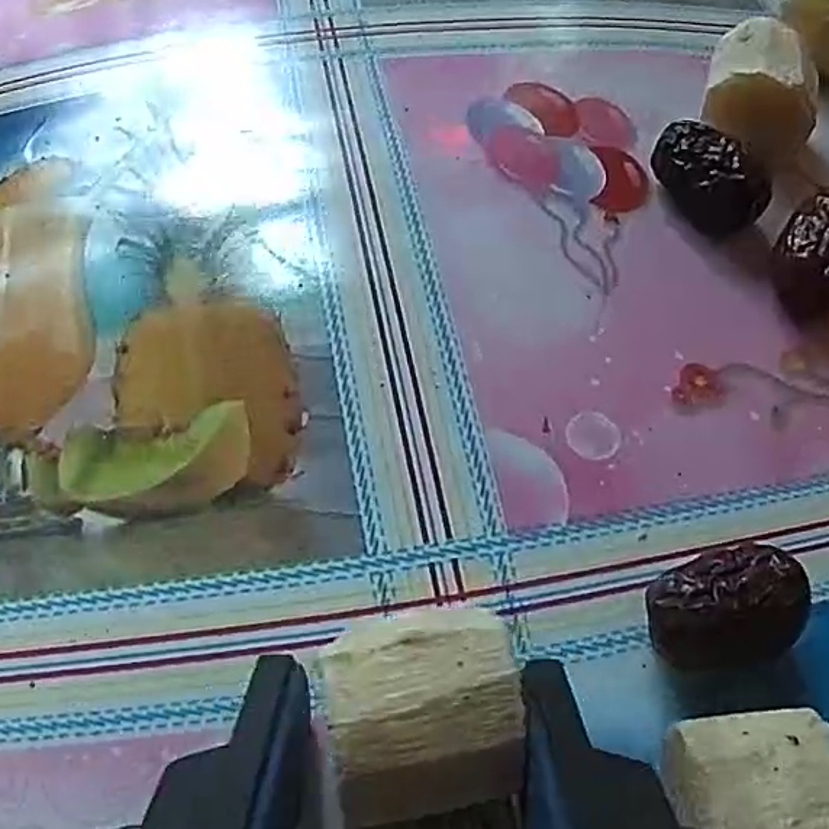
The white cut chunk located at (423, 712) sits 10.5 centimetres from the camera.
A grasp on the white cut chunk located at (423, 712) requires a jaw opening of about 2.4 centimetres.
